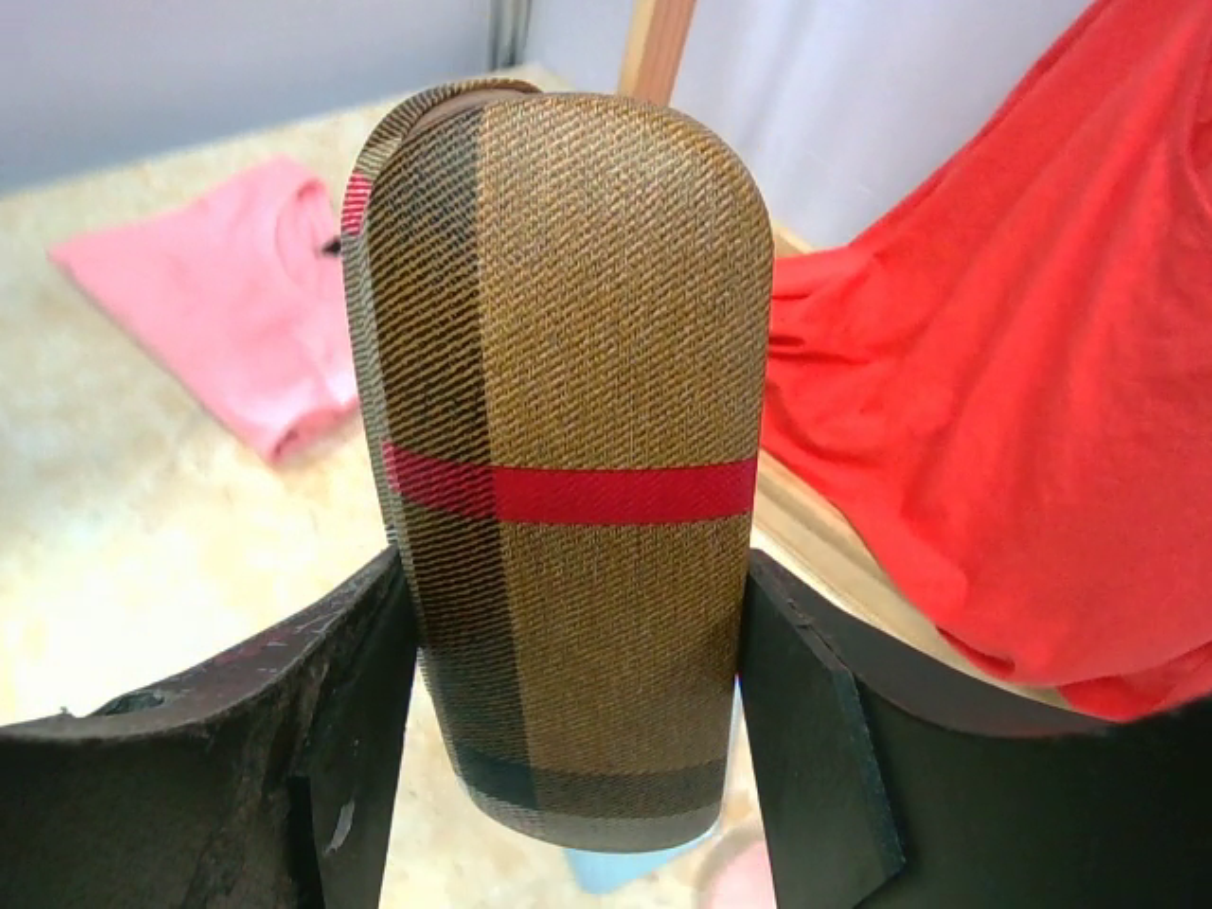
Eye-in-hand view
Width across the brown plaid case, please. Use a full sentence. The real width of the brown plaid case is roughly 0.059 meters.
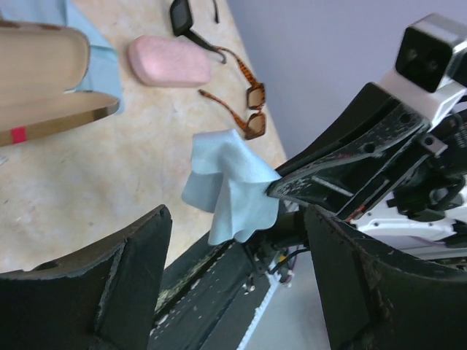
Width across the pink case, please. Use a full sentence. The real width of the pink case is roughly 0.066 meters.
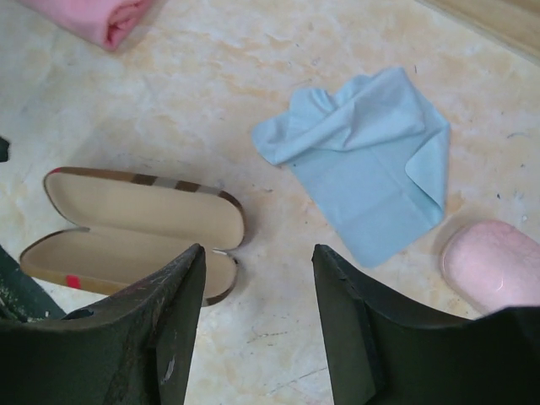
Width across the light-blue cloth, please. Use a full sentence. The real width of the light-blue cloth is roughly 0.158 meters.
